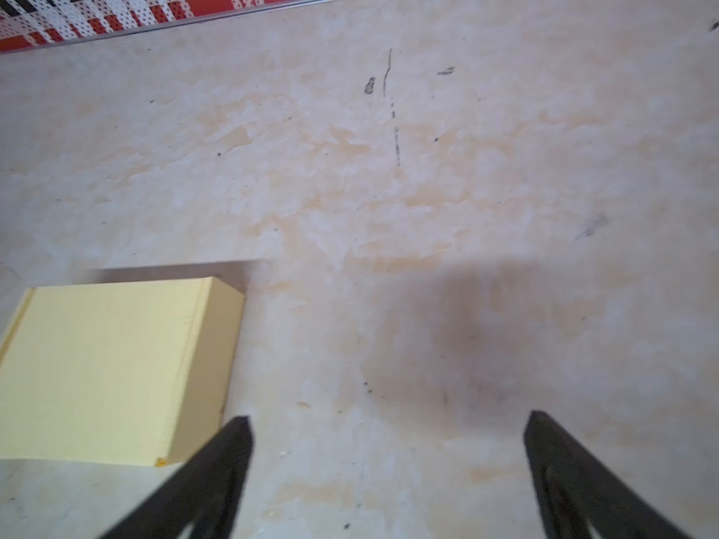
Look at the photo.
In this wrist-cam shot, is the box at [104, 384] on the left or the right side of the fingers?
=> Left
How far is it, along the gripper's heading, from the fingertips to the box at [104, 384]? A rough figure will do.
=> Roughly 7 cm
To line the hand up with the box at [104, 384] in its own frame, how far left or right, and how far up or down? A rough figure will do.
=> Left: 17 cm; down: 6 cm
